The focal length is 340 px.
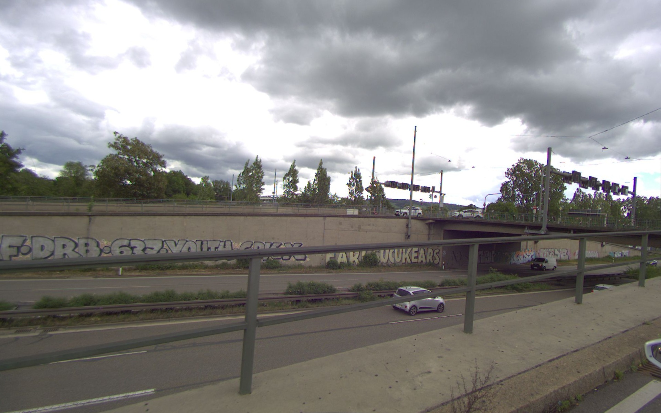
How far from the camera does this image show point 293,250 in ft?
121

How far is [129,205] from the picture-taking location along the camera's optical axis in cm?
3447

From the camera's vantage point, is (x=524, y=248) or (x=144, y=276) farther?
(x=524, y=248)

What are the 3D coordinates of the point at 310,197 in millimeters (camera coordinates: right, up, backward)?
(-3905, 1982, -58207)

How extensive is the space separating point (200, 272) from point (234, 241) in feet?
17.9

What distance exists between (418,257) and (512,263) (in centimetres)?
2052

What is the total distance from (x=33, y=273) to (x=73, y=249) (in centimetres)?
337

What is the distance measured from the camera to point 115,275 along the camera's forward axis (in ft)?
83.0

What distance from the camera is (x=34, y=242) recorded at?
84.3ft

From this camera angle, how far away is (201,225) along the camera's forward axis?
31952mm

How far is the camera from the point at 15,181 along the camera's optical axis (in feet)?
107

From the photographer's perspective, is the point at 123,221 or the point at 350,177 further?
the point at 350,177

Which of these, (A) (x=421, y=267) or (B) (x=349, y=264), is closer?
(B) (x=349, y=264)

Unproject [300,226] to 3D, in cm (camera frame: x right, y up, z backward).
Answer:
(-362, -192, -3739)

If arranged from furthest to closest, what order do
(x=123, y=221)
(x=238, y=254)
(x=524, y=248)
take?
(x=524, y=248) → (x=238, y=254) → (x=123, y=221)

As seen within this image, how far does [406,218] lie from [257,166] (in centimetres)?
2131

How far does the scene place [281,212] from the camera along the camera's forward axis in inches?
1418

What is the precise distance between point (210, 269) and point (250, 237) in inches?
218

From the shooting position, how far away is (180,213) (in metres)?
31.0

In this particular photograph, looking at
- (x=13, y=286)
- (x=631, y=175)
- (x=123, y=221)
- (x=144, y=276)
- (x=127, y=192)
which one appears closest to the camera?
(x=13, y=286)

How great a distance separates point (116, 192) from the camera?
37.0 meters

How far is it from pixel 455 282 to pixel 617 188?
34486 mm

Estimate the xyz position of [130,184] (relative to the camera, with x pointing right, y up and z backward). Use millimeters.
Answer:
(-21860, 2564, -36603)
